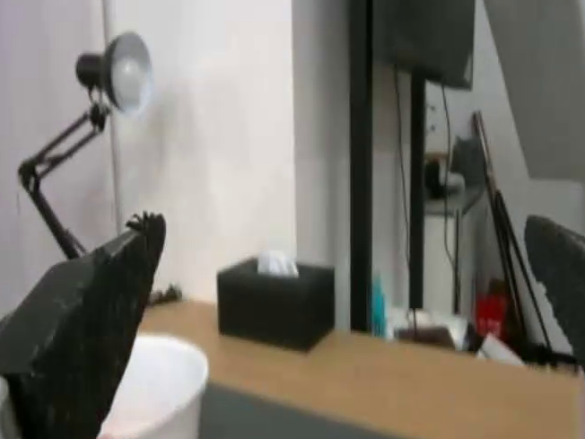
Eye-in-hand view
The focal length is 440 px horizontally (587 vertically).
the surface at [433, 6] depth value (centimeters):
106.0
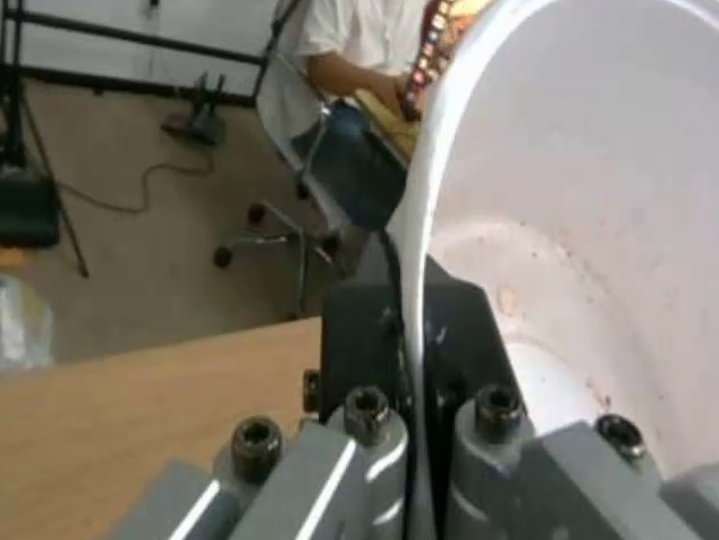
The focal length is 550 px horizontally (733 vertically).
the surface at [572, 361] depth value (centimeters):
22.3
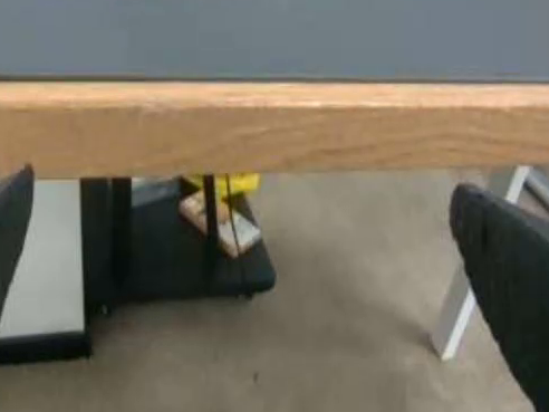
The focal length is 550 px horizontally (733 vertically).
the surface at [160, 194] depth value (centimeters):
139.4
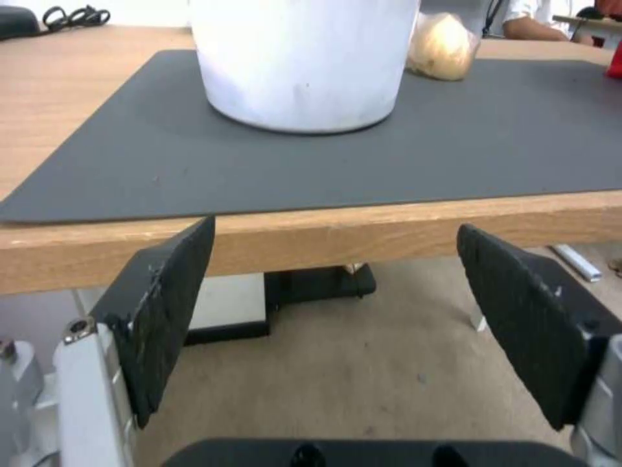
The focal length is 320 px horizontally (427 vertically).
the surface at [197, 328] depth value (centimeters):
107.6
